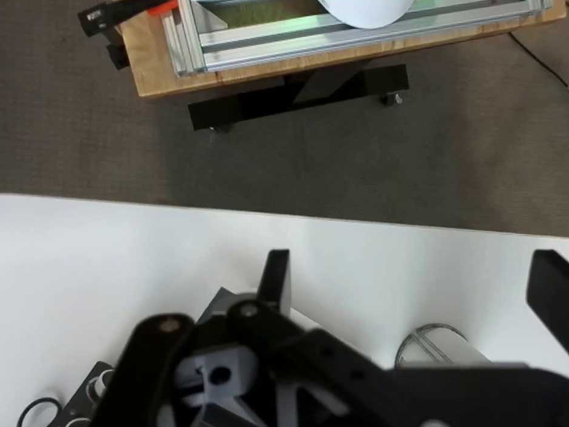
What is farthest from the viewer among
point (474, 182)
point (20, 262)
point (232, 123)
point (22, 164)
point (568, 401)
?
point (474, 182)

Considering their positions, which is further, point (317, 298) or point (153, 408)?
point (317, 298)

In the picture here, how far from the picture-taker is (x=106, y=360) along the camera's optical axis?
624 mm

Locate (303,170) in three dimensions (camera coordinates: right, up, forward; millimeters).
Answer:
(63, 134, 1393)

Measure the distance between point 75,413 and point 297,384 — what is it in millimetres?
579

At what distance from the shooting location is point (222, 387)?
117 millimetres

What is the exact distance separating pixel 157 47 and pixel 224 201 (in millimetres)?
827

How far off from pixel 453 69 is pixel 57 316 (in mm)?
1298

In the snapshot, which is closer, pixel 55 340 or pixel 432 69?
pixel 55 340

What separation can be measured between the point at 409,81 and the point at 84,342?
1175 millimetres

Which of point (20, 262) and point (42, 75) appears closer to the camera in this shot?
point (20, 262)

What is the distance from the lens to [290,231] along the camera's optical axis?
2.044 ft

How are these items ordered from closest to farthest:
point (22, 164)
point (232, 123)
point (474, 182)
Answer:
point (232, 123), point (22, 164), point (474, 182)

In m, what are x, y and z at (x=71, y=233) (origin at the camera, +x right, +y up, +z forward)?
(-0.273, -0.026, 0.603)

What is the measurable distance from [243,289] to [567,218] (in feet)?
4.516

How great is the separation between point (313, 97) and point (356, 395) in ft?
3.650

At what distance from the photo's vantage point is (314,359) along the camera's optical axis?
0.089 m

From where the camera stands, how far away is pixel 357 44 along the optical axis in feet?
1.897

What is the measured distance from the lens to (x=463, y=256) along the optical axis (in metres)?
0.645

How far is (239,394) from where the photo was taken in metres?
0.117

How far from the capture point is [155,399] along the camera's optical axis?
0.087 meters

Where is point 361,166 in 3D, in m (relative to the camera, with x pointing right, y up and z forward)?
(0.248, 0.151, 1.406)

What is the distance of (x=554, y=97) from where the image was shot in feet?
4.725
